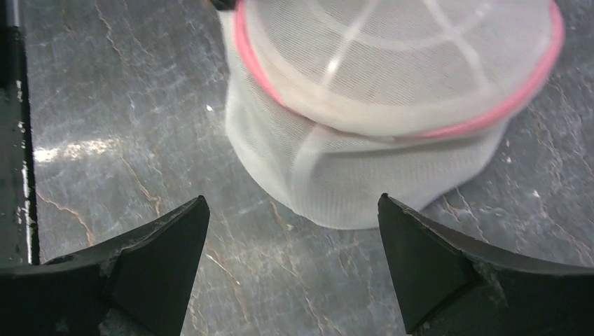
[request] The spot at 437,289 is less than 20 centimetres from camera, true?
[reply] Yes.
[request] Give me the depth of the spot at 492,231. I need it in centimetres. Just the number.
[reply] 19.2
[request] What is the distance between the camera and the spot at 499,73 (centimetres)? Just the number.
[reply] 13.1
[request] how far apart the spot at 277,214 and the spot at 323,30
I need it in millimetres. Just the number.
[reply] 126
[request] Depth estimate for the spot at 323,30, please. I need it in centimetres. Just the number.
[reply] 13.6
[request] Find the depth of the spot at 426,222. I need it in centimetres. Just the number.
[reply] 10.7
